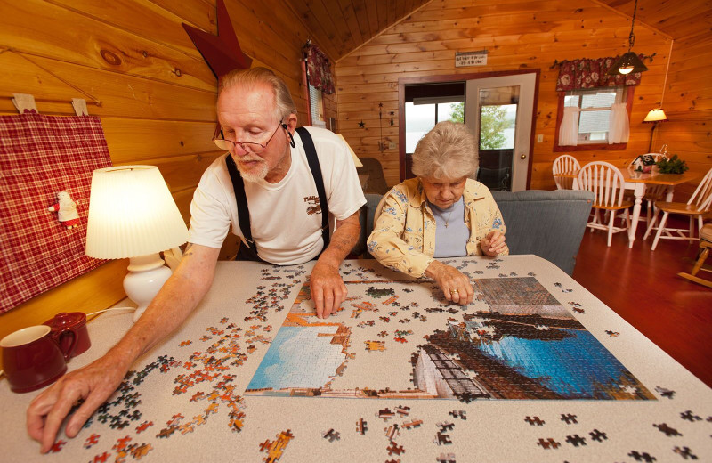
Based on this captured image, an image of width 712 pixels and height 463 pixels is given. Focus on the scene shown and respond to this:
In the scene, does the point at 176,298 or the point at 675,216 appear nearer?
the point at 176,298

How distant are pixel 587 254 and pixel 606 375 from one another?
3811mm

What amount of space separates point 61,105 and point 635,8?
6659 mm

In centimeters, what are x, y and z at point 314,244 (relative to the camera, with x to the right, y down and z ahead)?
(-20, 6, 158)

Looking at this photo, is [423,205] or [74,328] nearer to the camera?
[74,328]

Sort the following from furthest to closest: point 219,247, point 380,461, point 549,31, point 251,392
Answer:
1. point 549,31
2. point 219,247
3. point 251,392
4. point 380,461

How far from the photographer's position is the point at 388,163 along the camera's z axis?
592 cm

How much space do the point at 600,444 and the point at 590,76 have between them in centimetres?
616

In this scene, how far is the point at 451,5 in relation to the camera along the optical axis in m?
5.15

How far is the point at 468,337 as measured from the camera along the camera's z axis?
90 centimetres

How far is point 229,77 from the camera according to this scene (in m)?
1.26

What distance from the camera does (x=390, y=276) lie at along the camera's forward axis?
1314 mm

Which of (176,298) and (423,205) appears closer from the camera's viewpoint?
(176,298)

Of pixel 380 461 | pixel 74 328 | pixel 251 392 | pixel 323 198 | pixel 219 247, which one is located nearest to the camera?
pixel 380 461

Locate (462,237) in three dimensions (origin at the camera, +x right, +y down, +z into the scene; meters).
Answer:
(0.52, 0.03, 1.62)

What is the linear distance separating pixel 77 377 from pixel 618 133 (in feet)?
22.6

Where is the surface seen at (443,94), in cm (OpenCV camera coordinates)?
(224, -348, 847)

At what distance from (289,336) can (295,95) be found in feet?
10.3

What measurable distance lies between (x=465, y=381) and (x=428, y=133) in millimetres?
1119

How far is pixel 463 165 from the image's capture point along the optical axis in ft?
4.56

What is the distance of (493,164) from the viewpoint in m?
5.69

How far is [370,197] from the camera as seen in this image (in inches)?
88.2

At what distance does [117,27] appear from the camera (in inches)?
49.3
